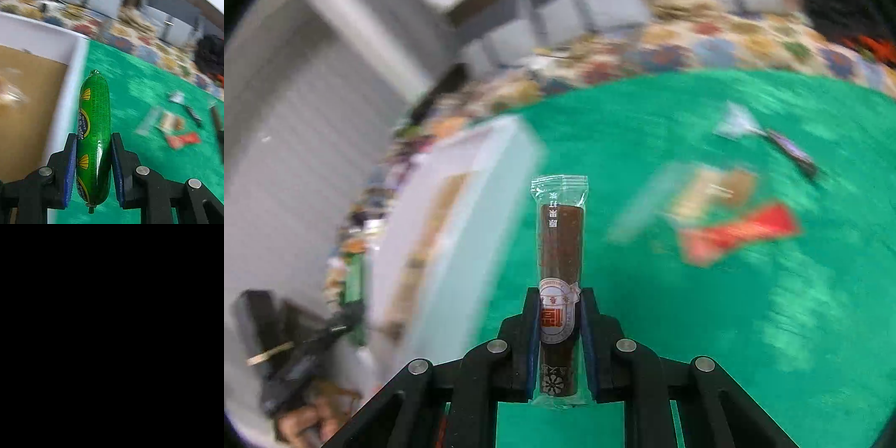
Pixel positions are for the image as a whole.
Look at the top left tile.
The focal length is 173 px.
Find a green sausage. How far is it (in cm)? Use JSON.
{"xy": [94, 123], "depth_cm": 10.8}
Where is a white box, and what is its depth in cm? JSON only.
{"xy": [74, 59], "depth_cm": 35.8}
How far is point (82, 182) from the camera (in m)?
0.094
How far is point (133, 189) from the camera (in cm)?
6.7
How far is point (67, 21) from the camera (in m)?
0.920
